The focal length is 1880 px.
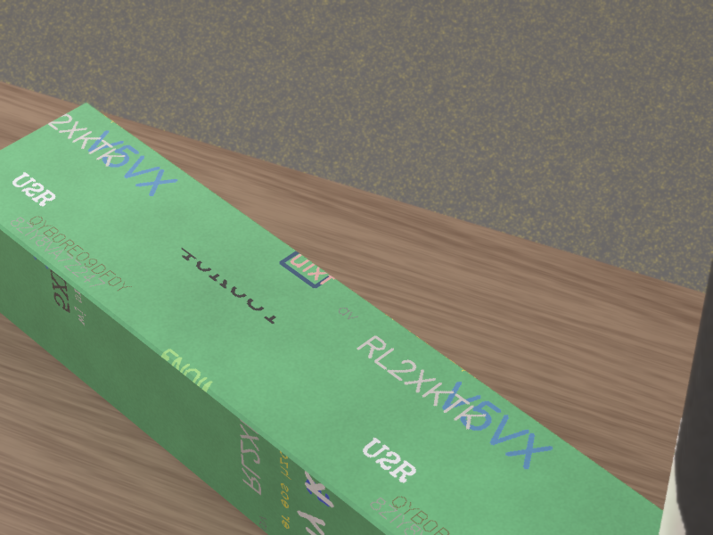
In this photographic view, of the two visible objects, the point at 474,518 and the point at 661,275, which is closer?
the point at 474,518

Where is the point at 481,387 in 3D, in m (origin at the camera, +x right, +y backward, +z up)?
(0.029, -0.438, -0.028)

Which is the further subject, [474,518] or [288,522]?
[288,522]

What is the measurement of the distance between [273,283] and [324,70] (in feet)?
4.83

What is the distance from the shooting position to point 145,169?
49.4 cm

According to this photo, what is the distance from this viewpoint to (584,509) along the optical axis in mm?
412

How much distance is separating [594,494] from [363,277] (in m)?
0.12

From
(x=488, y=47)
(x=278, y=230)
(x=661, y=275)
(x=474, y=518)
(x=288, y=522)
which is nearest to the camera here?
(x=474, y=518)

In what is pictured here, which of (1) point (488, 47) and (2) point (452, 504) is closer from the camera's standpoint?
(2) point (452, 504)

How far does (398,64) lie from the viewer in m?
1.93

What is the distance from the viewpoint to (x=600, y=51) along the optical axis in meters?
1.95

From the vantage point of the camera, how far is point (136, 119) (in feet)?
6.11

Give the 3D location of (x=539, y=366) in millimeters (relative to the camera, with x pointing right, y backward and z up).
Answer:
(48, -493, -26)

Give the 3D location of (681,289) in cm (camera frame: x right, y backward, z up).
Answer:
(8.9, -51.5, -0.6)

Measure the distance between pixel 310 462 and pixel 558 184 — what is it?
1395 millimetres

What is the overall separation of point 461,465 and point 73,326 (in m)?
0.11

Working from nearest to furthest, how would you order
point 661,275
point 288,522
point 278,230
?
point 288,522, point 278,230, point 661,275

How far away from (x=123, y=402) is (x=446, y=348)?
8.7 centimetres

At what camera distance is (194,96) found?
188.7 centimetres

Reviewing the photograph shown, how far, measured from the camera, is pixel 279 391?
0.44 m

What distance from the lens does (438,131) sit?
1.85 meters

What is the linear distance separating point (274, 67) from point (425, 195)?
0.812 ft

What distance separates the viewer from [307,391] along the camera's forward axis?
0.44m
